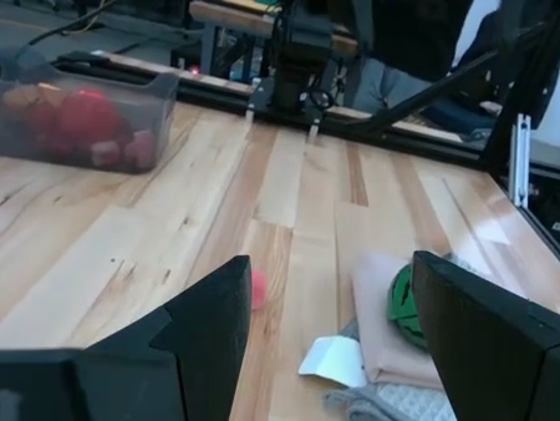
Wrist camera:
the translucent tupperware lateral offset from the gripper axis:
24.3 centimetres left
forward gap from fingertips along the gripper's pointing direction to the translucent tupperware:
29.8 centimetres
